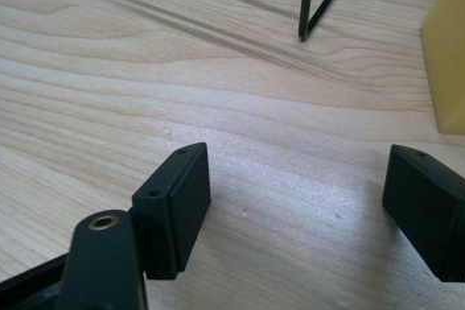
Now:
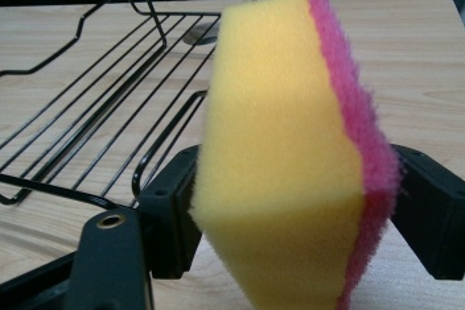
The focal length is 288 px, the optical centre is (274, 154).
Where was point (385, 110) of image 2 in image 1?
out of view
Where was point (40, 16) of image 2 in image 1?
out of view
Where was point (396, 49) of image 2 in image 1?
out of view
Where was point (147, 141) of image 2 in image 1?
out of view
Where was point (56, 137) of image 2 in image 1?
out of view
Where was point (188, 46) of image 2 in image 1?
out of view
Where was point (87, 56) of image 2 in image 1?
out of view
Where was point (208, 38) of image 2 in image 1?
out of view
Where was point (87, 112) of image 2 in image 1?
out of view
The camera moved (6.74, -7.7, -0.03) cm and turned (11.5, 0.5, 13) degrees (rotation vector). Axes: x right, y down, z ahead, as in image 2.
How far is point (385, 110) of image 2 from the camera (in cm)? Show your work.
Match in image 1: out of view, so can't triangulate
Depth by eye ≈ 20.0 cm
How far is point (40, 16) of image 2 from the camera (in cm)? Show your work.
Match in image 1: out of view, so can't triangulate
Depth by eye ≈ 39.2 cm
